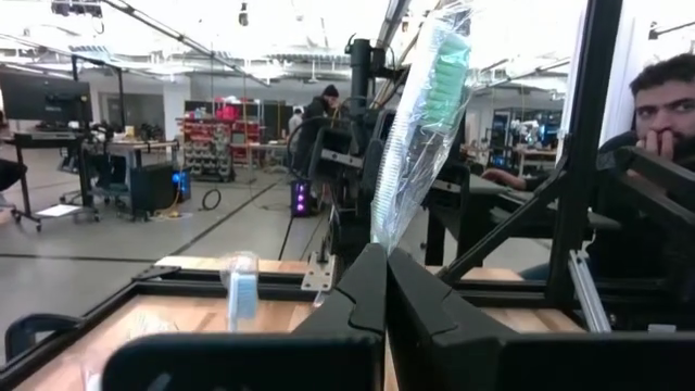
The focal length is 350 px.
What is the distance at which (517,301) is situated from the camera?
2.001 feet

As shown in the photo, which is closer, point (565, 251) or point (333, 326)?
point (333, 326)

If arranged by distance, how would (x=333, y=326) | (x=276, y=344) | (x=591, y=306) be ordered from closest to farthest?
1. (x=276, y=344)
2. (x=333, y=326)
3. (x=591, y=306)

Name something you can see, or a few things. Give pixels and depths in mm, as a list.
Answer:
- wrapped toothbrush (418, 121): 122 mm

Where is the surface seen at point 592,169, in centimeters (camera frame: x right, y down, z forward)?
(37.4, -4.6, 54.0)

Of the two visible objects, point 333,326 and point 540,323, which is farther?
point 540,323

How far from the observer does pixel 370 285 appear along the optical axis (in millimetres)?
78

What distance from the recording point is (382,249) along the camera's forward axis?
0.102m

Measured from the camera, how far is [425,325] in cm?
6.4

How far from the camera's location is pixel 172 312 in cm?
55.8

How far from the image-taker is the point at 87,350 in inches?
18.07

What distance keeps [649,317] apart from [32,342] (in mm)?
958

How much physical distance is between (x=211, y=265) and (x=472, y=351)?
0.724 m

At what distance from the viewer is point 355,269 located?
8.7 centimetres

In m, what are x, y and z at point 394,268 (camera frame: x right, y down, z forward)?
(0.011, 0.017, 0.089)

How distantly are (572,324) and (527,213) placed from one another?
0.193 m

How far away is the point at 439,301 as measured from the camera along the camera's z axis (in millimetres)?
70

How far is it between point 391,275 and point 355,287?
0.014m
